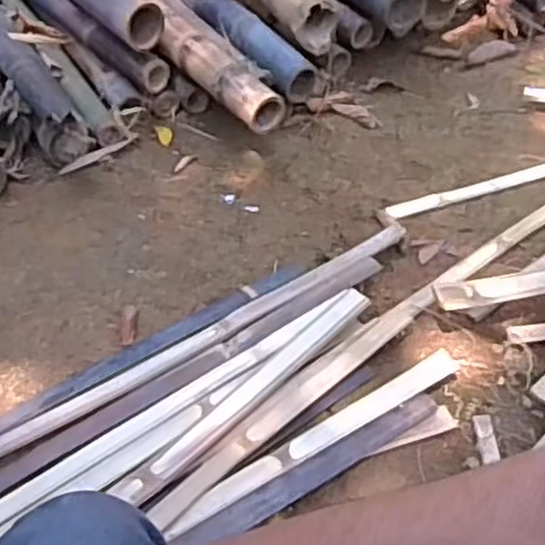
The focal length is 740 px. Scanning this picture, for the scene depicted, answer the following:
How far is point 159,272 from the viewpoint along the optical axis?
1.19 metres

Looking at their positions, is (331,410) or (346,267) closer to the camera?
(331,410)

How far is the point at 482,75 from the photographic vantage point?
1.53 m

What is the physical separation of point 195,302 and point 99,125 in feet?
1.46

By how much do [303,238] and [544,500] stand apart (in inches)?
41.63

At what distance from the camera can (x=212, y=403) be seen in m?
0.99

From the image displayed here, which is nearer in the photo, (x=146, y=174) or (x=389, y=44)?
(x=146, y=174)

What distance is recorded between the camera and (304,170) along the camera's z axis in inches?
54.31

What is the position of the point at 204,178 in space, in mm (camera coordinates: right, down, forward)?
(-123, -167, 1357)

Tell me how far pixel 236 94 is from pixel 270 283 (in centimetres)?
36.0

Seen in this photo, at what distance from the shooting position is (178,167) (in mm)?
1386

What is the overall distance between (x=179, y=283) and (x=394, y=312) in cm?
33.8

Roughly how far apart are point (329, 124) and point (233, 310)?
20.13 inches

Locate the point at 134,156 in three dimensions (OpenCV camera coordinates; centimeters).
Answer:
(-26.1, -21.4, 141.2)

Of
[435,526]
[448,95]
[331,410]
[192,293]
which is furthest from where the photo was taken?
[448,95]

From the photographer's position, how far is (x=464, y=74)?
1535 mm

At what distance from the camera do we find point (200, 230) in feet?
4.14

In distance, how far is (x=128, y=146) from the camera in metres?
1.43

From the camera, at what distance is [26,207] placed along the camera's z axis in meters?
1.32

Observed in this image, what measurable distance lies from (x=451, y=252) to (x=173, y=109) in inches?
24.23

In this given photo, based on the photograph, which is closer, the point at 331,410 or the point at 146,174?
the point at 331,410

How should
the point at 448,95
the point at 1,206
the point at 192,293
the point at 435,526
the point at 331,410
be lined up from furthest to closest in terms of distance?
the point at 448,95
the point at 1,206
the point at 192,293
the point at 331,410
the point at 435,526

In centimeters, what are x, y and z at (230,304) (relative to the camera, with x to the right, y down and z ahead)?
(-6.5, 5.1, 113.3)
